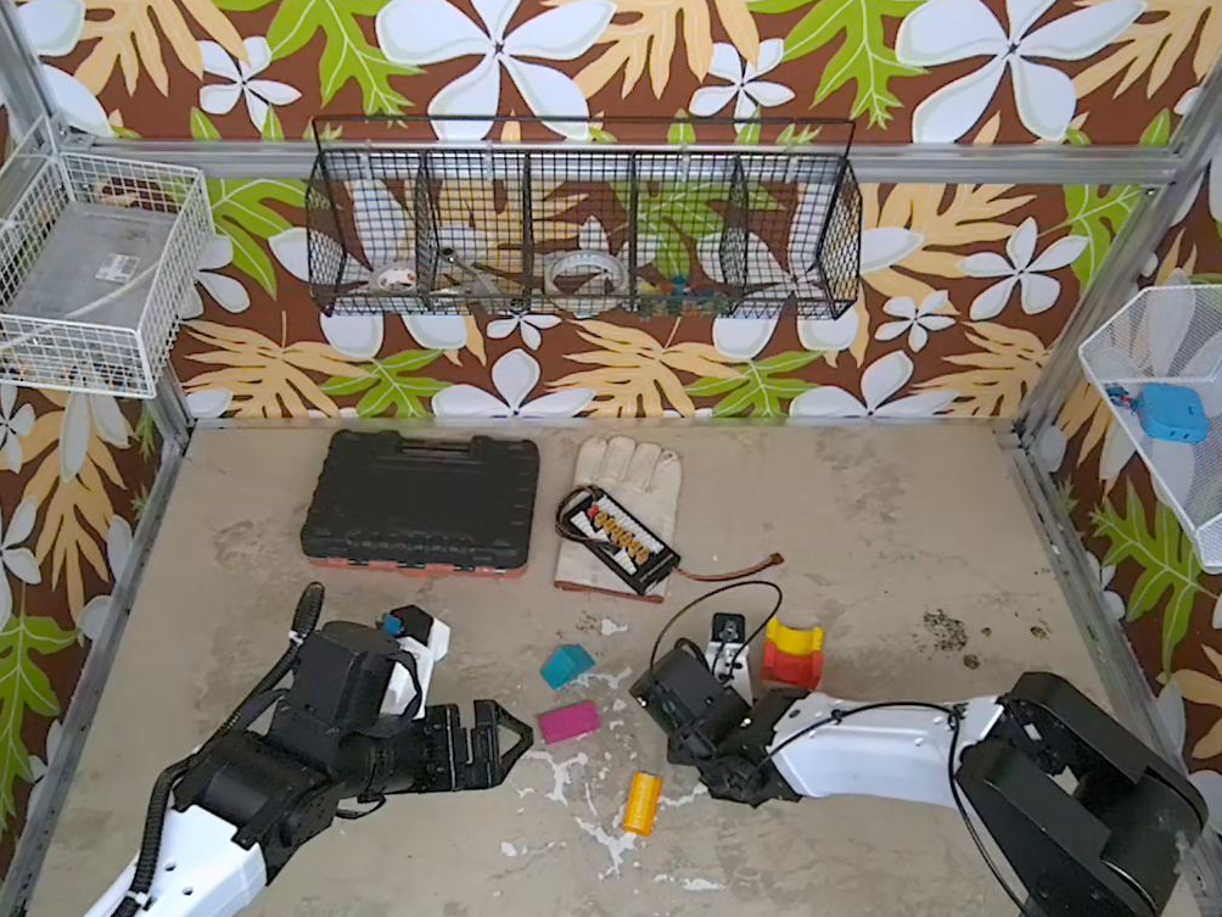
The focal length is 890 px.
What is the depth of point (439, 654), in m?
0.739
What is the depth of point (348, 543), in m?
1.036
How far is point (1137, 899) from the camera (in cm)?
46.1
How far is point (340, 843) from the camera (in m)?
0.878
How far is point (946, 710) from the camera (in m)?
0.559
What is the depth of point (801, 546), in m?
1.099
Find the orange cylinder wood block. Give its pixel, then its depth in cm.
(639, 809), 88.2 cm
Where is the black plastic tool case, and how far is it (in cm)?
(380, 499), 109.4 cm
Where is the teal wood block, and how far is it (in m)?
(560, 669), 0.977 m
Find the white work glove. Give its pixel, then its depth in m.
(643, 476), 1.153 m
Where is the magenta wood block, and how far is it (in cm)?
(578, 720), 96.2 cm
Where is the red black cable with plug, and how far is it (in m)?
(777, 558), 1.084 m
